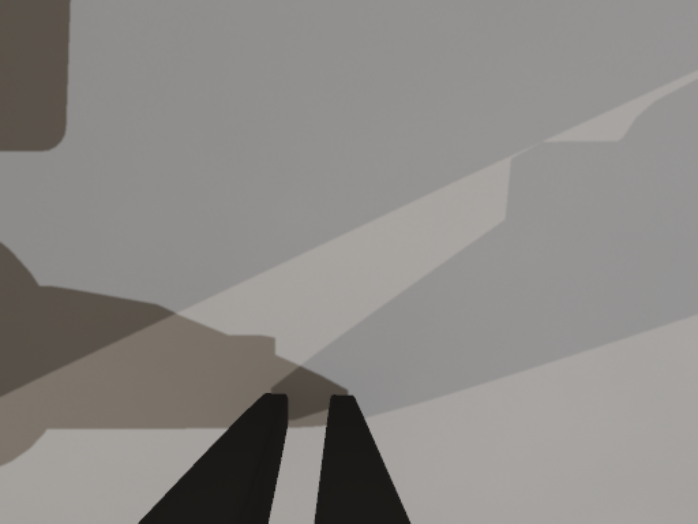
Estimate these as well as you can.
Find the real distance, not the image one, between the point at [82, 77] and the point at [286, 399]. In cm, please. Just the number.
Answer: 8.4
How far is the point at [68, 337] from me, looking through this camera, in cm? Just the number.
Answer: 10.3
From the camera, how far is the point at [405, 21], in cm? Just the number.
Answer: 8.7
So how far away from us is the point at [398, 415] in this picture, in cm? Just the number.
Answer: 11.0
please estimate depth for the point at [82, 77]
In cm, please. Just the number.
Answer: 8.8
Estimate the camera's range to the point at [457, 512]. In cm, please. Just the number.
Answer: 11.8
